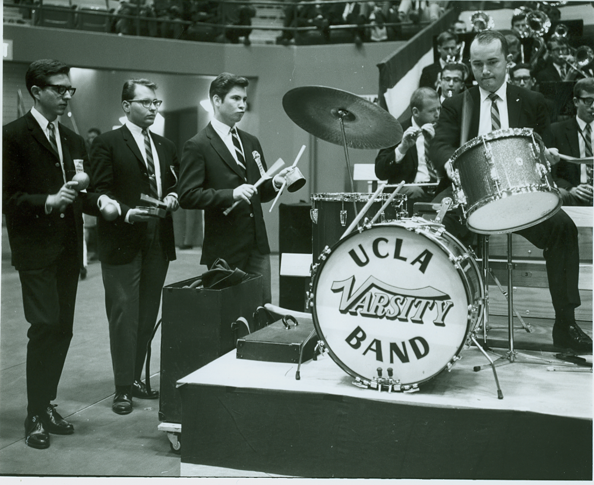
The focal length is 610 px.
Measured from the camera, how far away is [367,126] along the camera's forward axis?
118 inches

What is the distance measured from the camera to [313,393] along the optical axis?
8.16 feet

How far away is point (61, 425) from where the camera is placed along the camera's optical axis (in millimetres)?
3115

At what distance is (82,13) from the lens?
15.5 ft

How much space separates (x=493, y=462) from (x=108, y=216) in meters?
2.29

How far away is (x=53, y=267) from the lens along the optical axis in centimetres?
309

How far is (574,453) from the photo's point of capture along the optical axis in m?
2.34

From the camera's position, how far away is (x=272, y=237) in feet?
18.0

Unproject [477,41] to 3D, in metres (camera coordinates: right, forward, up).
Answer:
(0.90, 3.03, 1.00)

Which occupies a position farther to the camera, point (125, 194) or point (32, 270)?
point (125, 194)

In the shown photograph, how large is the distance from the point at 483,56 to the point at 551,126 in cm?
70

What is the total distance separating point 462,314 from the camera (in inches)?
91.7

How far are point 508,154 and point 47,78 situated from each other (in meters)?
2.29

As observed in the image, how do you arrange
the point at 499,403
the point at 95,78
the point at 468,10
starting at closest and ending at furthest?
the point at 499,403 → the point at 95,78 → the point at 468,10

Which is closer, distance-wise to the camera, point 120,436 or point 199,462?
point 199,462

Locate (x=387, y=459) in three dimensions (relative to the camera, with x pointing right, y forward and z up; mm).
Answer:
(365, 2451, -875)

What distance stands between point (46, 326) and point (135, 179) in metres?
1.03

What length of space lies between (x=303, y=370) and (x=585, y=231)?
1980 millimetres

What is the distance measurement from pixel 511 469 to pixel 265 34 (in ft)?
12.3

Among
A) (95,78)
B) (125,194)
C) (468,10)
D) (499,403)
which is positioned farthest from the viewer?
(468,10)

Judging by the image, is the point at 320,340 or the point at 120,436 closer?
the point at 320,340

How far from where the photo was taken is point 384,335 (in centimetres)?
245

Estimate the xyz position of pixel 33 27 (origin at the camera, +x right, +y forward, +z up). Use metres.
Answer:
(-1.59, 3.66, 1.30)
